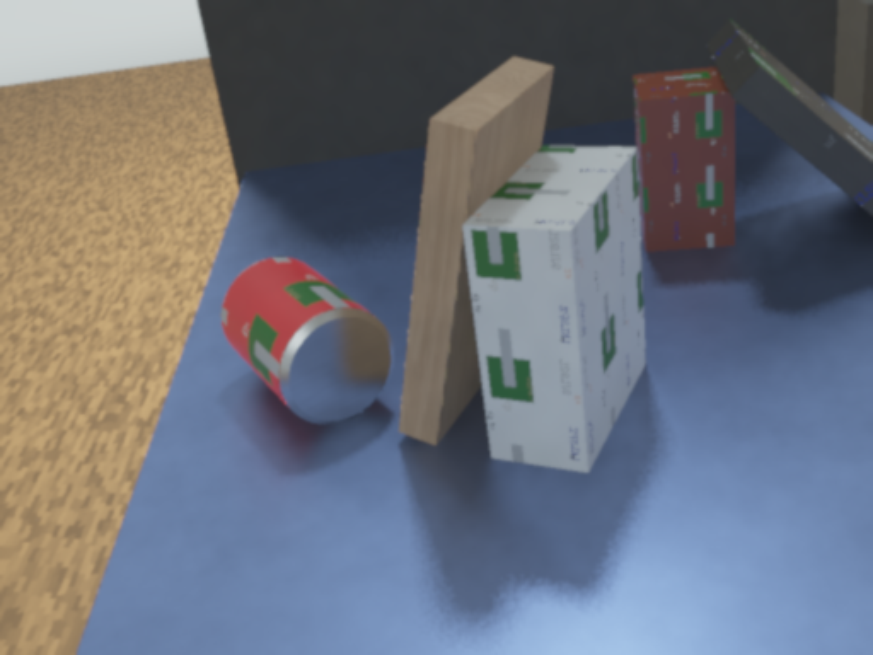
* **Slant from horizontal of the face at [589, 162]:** 0 deg
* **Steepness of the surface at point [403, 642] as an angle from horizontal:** 0 deg
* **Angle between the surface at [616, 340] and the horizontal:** 90 deg
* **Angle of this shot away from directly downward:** 63 deg
